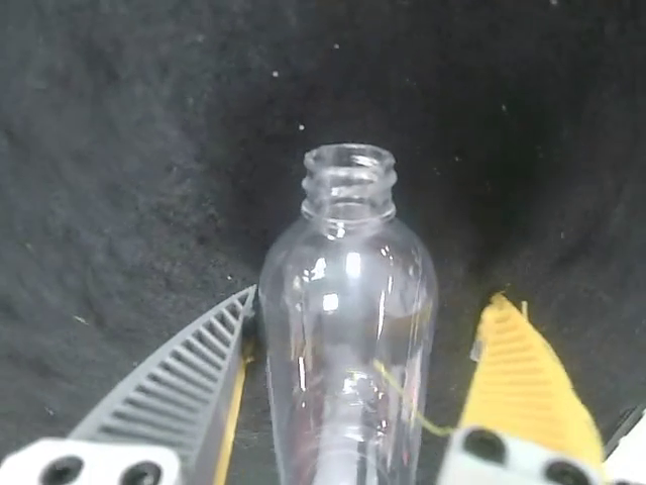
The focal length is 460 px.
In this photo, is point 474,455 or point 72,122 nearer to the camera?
point 474,455

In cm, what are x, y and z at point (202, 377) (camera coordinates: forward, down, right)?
(9.7, 2.9, -2.3)

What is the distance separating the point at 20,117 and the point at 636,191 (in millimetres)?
158

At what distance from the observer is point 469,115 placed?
0.371ft

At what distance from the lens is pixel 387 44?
10.6 centimetres

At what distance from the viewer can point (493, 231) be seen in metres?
0.127

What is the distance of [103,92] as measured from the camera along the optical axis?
10.9 cm

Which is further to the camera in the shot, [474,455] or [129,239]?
[129,239]

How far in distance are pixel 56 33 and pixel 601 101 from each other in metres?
0.130

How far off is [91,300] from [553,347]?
14.1 cm

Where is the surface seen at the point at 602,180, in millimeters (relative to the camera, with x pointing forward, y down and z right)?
(121, -15, 76)

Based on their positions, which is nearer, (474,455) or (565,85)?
(474,455)

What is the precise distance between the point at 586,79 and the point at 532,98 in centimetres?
1.3

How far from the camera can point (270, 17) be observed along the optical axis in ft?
0.340

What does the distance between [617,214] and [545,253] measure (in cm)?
2.1

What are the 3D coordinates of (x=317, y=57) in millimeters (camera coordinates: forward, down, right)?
(107, -42, 1)

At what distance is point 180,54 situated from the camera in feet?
0.349

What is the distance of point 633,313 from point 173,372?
0.134 meters

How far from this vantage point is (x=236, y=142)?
114 mm

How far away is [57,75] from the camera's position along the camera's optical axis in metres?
0.108

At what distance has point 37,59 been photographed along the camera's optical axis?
0.349 feet
